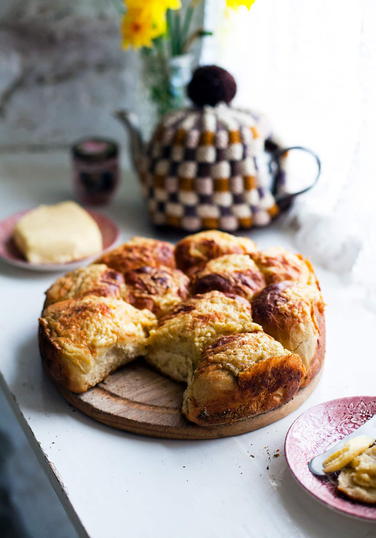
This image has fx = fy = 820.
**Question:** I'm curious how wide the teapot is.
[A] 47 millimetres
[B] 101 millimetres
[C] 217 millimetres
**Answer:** C

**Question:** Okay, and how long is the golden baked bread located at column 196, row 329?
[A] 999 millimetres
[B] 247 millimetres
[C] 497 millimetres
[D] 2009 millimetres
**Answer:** B

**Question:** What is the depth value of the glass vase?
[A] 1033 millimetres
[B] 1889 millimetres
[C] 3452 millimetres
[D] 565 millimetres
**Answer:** A

